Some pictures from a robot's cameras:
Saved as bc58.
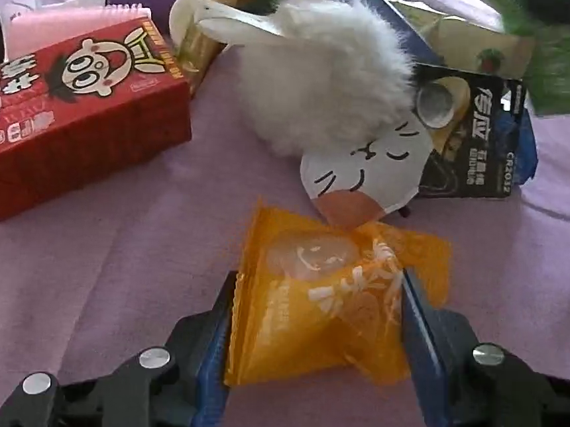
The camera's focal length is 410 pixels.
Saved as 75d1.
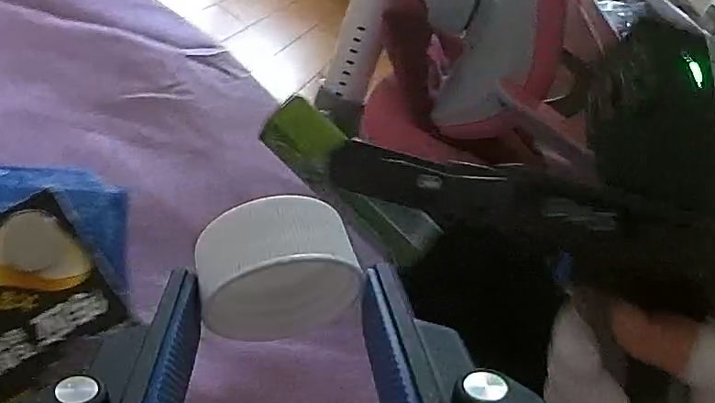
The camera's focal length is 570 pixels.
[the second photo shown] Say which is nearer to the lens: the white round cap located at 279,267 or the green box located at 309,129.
white round cap
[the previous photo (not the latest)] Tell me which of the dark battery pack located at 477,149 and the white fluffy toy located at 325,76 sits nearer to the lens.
white fluffy toy
